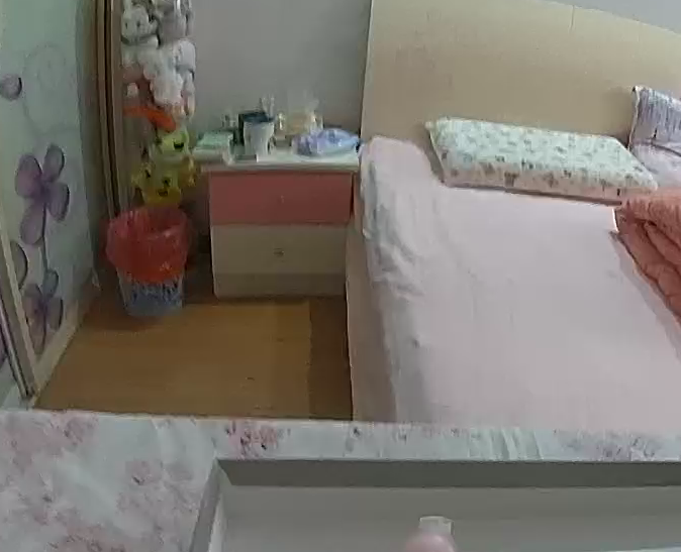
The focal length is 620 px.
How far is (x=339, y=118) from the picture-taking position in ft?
6.883

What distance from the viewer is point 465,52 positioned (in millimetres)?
1939

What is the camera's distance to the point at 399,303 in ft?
3.654

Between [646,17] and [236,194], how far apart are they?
1.537 metres

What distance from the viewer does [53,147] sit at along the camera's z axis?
1645 millimetres

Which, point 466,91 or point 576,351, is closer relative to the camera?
point 576,351

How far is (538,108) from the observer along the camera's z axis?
2.002 metres

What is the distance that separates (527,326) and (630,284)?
353 millimetres

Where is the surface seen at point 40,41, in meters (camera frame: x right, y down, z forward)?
(-0.816, -0.680, 1.476)

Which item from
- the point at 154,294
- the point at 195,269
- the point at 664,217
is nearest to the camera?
the point at 664,217

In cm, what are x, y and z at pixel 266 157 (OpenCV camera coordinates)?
(-22.4, -35.9, 183.8)

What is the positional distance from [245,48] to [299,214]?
63.7 cm

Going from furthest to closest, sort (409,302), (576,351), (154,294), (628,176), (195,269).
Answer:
(195,269) → (154,294) → (628,176) → (409,302) → (576,351)

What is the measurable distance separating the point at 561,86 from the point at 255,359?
1344 mm

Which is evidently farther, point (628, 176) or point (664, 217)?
point (628, 176)

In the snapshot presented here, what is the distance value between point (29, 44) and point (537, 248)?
1.376 m

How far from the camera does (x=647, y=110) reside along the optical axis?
189.8cm

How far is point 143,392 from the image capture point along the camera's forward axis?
1548mm

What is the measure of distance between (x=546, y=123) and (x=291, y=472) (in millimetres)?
2006

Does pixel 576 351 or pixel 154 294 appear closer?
pixel 576 351

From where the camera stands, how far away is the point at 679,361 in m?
0.964

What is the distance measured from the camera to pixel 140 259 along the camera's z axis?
179.8 centimetres

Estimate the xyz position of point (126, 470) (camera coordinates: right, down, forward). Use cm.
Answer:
(-10.8, 9.1, 28.4)
